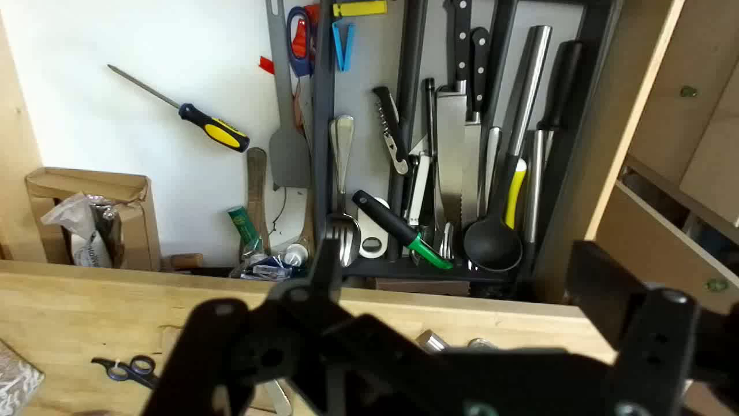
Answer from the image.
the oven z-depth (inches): Oven not visible
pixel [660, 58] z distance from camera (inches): 18.3
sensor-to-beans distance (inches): No beans in this image
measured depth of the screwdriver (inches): 21.9
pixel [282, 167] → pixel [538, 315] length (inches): 15.0
